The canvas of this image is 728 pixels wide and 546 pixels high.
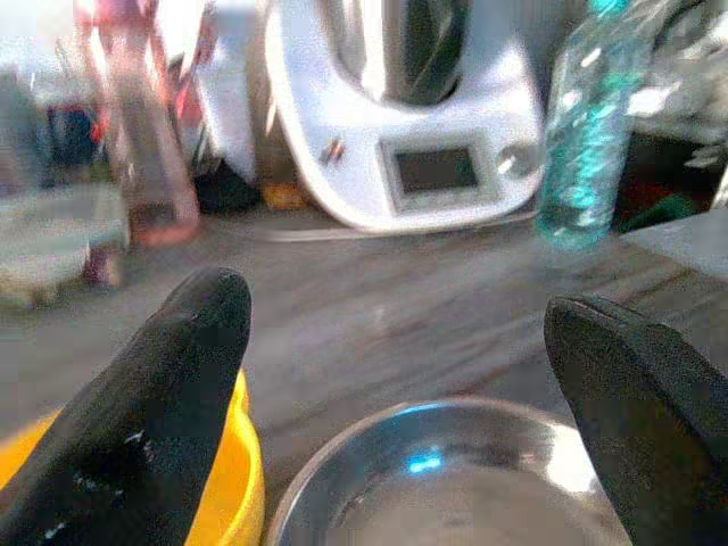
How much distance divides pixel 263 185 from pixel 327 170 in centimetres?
14.6

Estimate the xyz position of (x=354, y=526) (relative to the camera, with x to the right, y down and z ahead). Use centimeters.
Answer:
(-0.5, 10.7, 19.7)

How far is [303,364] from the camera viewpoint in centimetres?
29.8

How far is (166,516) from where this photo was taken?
0.213 feet

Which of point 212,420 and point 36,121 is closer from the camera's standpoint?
point 212,420

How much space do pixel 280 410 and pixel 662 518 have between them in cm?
21.9

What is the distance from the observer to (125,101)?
1.412ft

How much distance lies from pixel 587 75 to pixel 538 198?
0.403 ft

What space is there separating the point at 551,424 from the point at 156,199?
0.423m

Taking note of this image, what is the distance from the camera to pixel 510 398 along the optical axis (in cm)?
26.2

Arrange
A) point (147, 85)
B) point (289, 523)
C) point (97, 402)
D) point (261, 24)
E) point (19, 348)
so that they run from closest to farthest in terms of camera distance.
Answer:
point (97, 402) → point (289, 523) → point (19, 348) → point (147, 85) → point (261, 24)

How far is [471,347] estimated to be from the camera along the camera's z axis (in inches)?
12.22

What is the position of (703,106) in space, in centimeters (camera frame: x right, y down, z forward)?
(44.9, -22.4, 61.0)

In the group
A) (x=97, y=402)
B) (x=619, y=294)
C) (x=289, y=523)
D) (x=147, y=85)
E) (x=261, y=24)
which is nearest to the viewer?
(x=97, y=402)

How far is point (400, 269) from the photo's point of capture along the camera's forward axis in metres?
0.417

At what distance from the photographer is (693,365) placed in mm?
69

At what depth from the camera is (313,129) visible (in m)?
0.465

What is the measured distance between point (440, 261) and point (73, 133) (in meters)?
0.418

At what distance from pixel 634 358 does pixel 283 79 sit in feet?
1.544

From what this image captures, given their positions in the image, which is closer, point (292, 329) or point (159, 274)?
point (292, 329)

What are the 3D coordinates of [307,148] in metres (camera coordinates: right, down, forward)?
(-0.058, -0.126, 0.461)

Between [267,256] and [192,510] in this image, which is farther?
[267,256]

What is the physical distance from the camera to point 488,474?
21.4 cm
